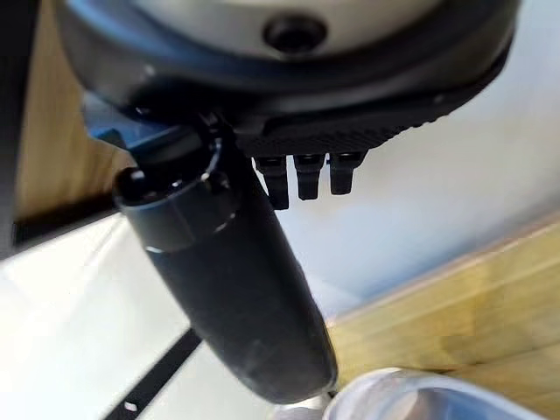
What's farther from the viewpoint: point (533,59) or point (227,66)?

point (533,59)

is point (170,271) behind point (536,347) depth-wise
(Y/N)

N

Is point (540,28) nearer the camera than point (238,357), or is it the reverse?

point (238,357)

distance from camera to point (227,245)? I need it in inches.

2.4

Kindly provide the distance between point (227,66) and point (533,59). I need it in inches.

6.7

